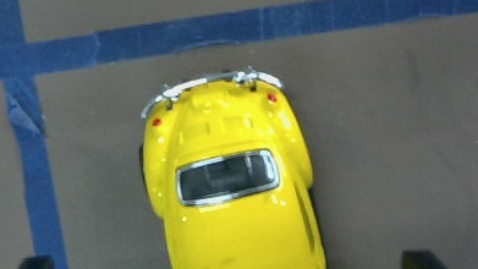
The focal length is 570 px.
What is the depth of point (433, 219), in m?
0.18
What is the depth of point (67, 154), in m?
0.18
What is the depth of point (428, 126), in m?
0.17
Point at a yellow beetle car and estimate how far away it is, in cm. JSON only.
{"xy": [226, 170], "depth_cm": 14.7}
